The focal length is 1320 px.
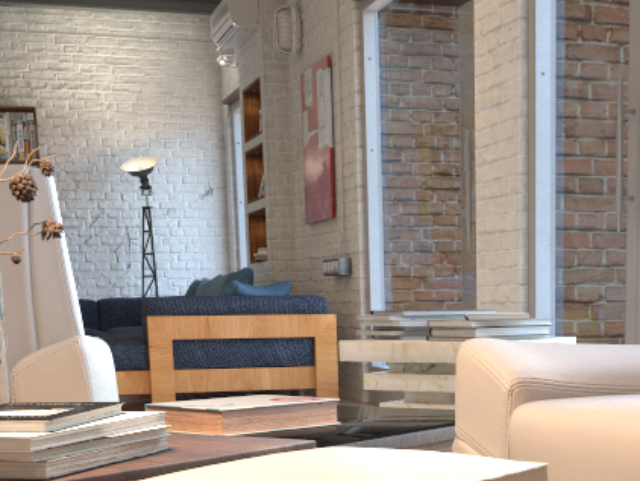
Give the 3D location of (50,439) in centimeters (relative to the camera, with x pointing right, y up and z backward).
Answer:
(-35, -26, -176)

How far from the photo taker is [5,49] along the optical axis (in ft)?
39.8

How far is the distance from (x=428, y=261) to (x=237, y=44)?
391cm

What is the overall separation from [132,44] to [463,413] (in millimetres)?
10230

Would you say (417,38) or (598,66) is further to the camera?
(417,38)

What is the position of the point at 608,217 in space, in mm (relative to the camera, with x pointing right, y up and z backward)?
(1062, 93, -4969)

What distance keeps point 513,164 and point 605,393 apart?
323 centimetres

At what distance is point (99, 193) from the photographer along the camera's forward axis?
40.1ft

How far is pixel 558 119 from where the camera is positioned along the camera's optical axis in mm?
5441

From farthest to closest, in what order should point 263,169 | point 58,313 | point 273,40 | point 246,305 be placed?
point 263,169
point 273,40
point 246,305
point 58,313

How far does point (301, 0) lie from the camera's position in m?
9.39

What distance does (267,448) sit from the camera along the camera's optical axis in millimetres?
2060

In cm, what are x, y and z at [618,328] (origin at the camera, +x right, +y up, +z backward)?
(109, -30, -486)

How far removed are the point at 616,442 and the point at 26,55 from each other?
1064cm

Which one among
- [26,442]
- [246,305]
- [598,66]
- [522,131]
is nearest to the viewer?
[26,442]

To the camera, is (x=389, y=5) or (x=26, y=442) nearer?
(x=26, y=442)

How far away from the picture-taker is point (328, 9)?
8.68 meters

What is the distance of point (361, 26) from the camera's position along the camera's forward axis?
8.07 metres

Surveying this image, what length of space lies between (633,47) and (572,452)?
2774mm

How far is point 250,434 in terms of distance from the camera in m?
2.71

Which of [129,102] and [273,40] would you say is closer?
[273,40]

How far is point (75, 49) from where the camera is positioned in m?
12.3

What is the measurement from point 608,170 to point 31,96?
801cm
